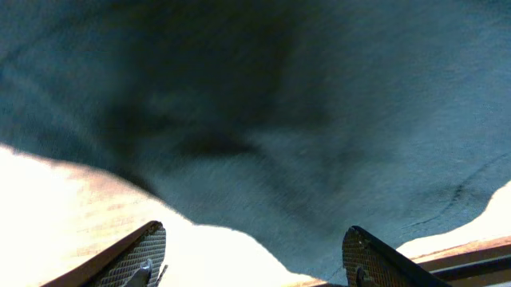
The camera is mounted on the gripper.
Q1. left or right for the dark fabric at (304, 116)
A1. right

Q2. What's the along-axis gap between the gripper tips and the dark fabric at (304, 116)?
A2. around 0.014 m

